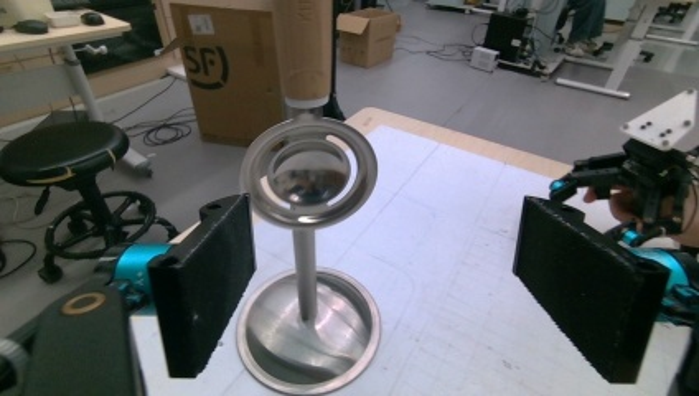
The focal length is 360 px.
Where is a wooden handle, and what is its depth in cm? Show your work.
Position in the image: (314, 70)
Edges: (277, 54), (330, 54)
Size in pixels = 330 - 277 = 53 px
Physical size ≈ 2.2 cm
Depth = focal length × physical size / size in pixels = 360 × 2.2 / 53 = 14.9 cm
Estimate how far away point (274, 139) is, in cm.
17.7
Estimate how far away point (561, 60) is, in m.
3.172
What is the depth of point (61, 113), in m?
1.948
